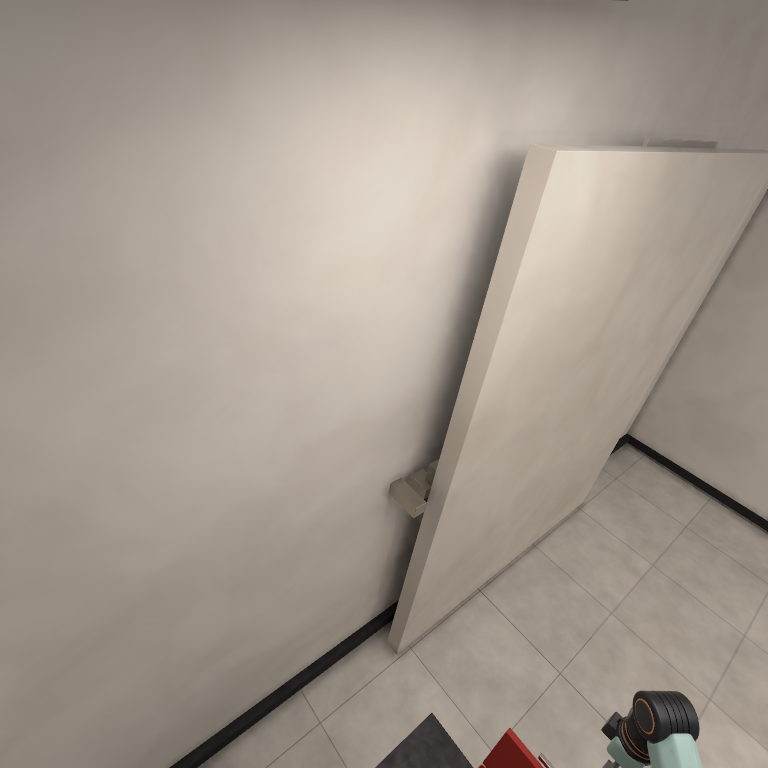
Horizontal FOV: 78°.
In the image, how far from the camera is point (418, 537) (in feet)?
5.740

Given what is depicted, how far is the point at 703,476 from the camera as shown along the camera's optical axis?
3328 millimetres

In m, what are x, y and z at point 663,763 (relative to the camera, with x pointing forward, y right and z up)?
(0.720, 0.425, -0.578)

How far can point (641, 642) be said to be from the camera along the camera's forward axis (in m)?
2.384

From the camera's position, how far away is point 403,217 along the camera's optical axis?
100.9cm

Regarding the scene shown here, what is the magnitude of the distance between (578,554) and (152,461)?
8.483 ft

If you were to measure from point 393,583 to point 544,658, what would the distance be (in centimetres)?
83.7

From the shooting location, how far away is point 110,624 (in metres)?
1.090

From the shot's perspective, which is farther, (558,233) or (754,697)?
(754,697)

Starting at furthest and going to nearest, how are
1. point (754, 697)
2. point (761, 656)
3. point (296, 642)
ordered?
point (761, 656)
point (754, 697)
point (296, 642)

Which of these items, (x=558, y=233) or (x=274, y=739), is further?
(x=274, y=739)

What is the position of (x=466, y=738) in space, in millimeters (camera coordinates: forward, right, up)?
(1939, 338, -1453)

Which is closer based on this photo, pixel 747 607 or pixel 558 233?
pixel 558 233

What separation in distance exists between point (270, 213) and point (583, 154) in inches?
27.22

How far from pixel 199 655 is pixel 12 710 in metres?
0.464

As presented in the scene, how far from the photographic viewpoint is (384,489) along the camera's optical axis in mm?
1602

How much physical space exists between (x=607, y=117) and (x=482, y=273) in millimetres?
544

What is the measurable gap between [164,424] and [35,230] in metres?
0.397

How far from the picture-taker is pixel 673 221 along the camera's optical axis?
1.553 meters

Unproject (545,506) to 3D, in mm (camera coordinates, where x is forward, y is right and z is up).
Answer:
(2507, 856, -649)

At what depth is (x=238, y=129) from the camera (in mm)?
706

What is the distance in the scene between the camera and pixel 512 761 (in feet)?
3.764

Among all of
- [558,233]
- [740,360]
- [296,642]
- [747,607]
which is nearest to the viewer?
[558,233]
